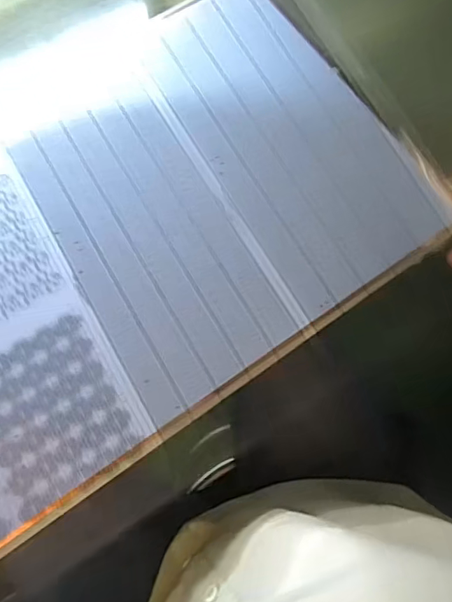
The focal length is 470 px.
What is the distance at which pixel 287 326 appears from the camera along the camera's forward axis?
1.232ft

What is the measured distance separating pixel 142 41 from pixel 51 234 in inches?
7.40

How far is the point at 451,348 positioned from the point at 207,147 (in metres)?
0.747

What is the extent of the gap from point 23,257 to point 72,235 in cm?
4.4

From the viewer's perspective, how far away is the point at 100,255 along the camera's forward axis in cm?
38.8

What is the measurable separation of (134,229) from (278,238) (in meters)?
0.120

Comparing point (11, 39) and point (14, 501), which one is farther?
point (11, 39)

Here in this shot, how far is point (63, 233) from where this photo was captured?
1.287 ft

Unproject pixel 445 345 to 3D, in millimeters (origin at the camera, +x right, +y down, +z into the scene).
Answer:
(432, 84, 944)

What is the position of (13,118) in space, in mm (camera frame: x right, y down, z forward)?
(-194, -167, 413)

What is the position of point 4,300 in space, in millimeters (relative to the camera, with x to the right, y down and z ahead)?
(-180, -1, 383)

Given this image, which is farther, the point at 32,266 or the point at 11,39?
the point at 11,39

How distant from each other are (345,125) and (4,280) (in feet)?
1.000

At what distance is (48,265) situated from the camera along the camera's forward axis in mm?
388

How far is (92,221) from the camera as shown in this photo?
0.392 meters

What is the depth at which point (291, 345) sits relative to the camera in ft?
1.224

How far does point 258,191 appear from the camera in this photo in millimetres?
386

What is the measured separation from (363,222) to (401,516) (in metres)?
0.235

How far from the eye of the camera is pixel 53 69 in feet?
1.369

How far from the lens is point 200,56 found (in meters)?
0.383
